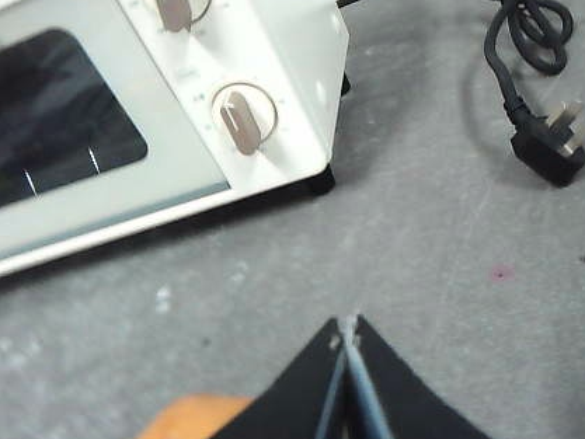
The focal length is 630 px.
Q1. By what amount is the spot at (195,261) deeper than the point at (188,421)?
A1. about 190 millimetres

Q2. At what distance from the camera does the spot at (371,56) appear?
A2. about 565 millimetres

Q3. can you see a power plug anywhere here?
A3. yes, a black one

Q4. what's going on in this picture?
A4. a white toaster oven with knobs sits on a speckled grey surface near a black plug and cord, with a dark gripper and part of something orange at the bottom.

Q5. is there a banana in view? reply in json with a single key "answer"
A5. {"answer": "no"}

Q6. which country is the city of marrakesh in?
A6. morocco

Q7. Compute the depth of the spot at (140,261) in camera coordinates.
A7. about 448 millimetres

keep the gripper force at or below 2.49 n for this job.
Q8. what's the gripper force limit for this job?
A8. the gripper force limit is 2.49 n.

